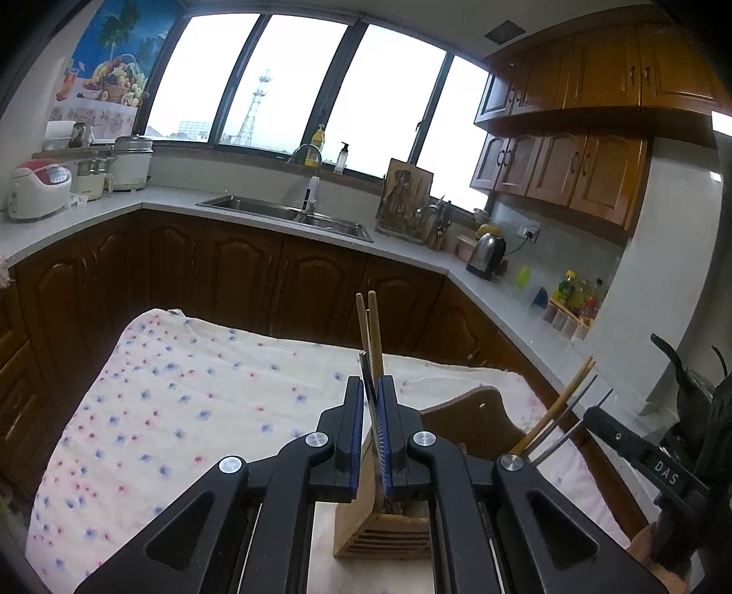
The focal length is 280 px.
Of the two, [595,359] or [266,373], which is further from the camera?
[595,359]

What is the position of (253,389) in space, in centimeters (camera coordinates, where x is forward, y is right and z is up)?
(32.9, -14.8, -9.8)

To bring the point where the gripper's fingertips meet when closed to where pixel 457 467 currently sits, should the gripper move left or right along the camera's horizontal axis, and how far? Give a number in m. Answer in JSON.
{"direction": "right", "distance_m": 0.023}

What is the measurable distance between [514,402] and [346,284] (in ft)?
2.815

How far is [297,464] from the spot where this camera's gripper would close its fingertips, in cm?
6.8

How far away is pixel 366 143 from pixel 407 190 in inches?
19.45

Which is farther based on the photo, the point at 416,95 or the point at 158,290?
the point at 416,95

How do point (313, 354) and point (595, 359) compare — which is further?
point (595, 359)

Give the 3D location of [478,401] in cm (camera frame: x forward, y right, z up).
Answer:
(16.4, 7.0, -5.7)

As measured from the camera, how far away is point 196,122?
4.180 ft

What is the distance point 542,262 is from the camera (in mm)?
1342

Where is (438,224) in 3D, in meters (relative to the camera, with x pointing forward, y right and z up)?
(1.542, 0.397, 0.511)

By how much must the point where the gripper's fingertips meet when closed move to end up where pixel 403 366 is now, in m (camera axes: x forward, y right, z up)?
(0.335, 0.057, -0.055)

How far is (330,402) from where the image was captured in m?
0.354

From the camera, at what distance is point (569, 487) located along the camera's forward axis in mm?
289

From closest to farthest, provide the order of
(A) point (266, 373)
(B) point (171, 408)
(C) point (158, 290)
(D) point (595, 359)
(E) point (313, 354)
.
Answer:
(B) point (171, 408) < (A) point (266, 373) < (E) point (313, 354) < (D) point (595, 359) < (C) point (158, 290)

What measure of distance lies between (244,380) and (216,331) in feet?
0.363

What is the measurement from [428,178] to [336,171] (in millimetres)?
535

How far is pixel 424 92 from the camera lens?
4.758ft

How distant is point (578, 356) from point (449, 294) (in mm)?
613

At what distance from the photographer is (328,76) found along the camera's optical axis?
1314 mm

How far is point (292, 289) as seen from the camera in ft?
3.773

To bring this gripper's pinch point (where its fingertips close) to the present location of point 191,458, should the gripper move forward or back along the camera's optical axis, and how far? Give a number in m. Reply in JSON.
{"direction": "forward", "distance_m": 0.081}

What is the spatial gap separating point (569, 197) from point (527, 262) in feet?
2.037

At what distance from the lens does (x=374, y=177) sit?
1551mm

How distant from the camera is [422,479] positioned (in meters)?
0.065

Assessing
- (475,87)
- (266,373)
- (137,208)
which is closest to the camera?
(266,373)
